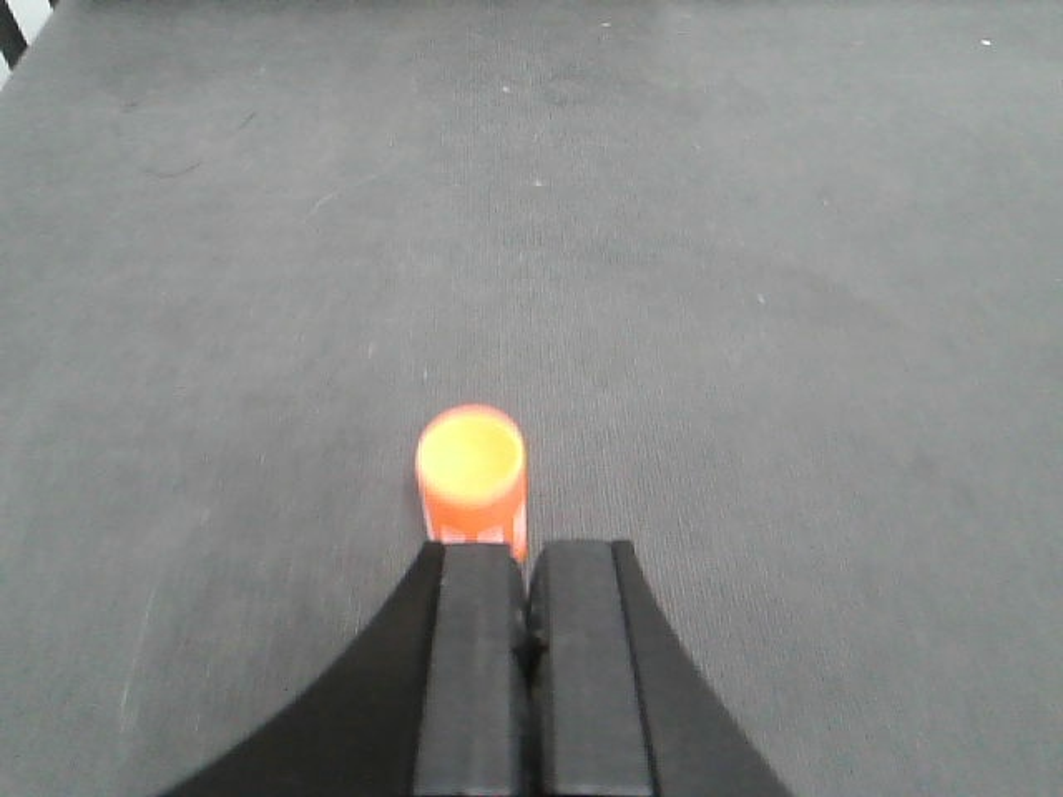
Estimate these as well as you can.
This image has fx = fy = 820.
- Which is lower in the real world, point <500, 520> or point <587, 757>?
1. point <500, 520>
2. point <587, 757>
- 1. point <500, 520>
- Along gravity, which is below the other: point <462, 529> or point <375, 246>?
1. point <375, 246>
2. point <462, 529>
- 1. point <375, 246>
